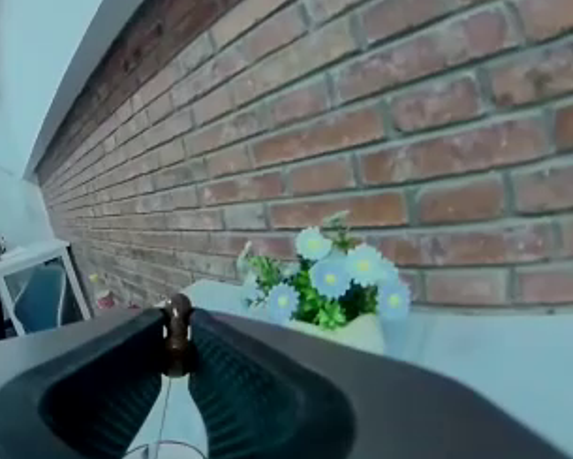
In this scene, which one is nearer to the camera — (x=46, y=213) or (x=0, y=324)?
(x=0, y=324)

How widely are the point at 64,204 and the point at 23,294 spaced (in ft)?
2.746

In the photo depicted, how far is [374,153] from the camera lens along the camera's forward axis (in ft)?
1.283

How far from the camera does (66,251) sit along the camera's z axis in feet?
5.486

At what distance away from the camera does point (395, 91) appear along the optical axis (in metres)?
0.344

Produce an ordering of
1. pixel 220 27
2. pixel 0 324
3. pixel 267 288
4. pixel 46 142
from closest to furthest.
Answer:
pixel 267 288
pixel 220 27
pixel 46 142
pixel 0 324

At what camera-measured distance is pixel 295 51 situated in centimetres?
38.3

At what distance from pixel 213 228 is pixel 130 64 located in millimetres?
501

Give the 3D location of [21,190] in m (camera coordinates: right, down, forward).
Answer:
(-2.482, -0.281, 1.889)

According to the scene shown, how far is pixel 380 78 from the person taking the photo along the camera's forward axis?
1.137 ft

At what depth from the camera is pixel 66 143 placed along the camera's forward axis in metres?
1.087

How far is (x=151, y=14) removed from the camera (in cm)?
48.4

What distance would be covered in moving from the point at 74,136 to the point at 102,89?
47.7 cm

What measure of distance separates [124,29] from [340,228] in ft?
2.375

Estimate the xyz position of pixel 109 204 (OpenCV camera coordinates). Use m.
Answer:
(-0.685, -0.083, 0.964)

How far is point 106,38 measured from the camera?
500 mm

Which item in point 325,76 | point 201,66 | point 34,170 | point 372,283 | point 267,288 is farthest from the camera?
point 34,170

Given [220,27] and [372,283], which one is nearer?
[372,283]

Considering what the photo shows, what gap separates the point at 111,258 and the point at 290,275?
3.755ft

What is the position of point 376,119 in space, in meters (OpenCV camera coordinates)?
(0.124, -0.138, 0.372)

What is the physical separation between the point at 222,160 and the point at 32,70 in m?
1.078

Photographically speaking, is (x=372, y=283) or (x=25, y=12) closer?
(x=372, y=283)

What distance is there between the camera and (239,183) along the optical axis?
0.542 meters
